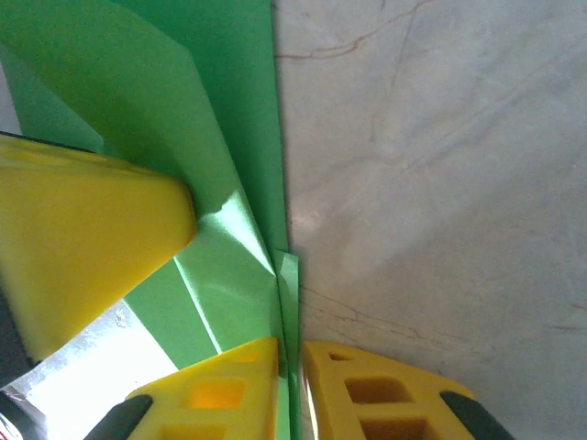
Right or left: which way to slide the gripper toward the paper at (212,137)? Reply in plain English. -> To reach the paper at (212,137), the hand has to go left.
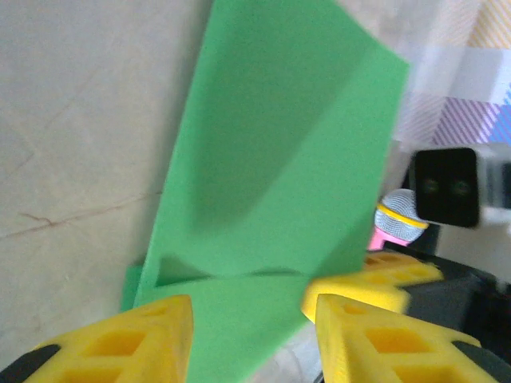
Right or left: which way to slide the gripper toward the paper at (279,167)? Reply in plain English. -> To reach the paper, the hand has to go right.
